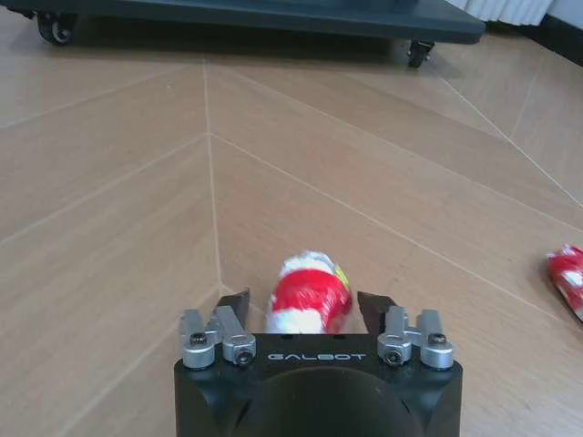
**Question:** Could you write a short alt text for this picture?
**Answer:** A black robot gripper hovers over a crumpled item on a wood-look floor.

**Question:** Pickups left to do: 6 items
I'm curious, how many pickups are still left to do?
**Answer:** There are 6 items left to pick up.

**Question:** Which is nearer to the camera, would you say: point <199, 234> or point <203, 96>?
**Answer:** Point <199, 234> sits closer.

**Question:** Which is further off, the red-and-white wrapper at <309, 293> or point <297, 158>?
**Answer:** Point <297, 158> is farther.

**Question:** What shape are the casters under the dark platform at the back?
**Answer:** They are round wheels.

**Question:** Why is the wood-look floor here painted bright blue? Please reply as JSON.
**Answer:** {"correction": "The floor isn't bright blue; it is a light brown wood tone."}

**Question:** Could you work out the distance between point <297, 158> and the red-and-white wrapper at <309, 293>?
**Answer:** About 20.5 centimetres.

